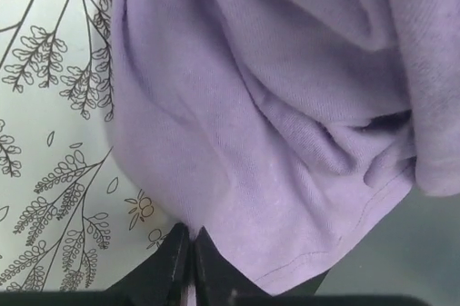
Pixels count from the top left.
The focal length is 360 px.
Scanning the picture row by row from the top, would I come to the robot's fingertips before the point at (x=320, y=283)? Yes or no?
Yes.
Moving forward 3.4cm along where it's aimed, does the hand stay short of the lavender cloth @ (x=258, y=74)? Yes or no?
No.
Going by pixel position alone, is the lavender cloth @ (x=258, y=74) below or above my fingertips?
In the image, the lavender cloth @ (x=258, y=74) is above the fingertips.
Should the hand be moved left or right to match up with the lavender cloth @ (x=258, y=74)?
I'm going with right.
